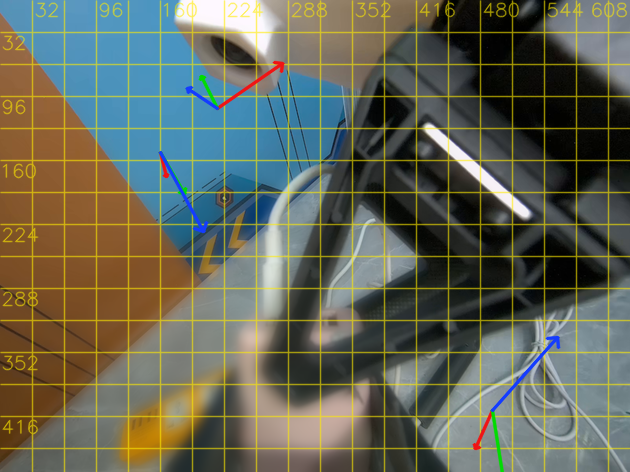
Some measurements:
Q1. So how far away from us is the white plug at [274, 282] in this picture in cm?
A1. Around 9cm.

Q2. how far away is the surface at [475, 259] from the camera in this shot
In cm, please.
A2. Close to 6cm.

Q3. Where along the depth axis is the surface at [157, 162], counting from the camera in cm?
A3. Somewhere near 45cm.

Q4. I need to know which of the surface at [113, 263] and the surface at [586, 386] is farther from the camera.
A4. The more distant is the surface at [113, 263].

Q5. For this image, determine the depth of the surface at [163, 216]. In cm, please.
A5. 48cm, roughly.

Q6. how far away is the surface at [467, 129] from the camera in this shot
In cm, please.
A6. It's roughly 5cm from the lens.

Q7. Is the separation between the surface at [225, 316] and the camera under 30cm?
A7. no

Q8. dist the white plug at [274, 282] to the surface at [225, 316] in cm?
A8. Just about 45cm.

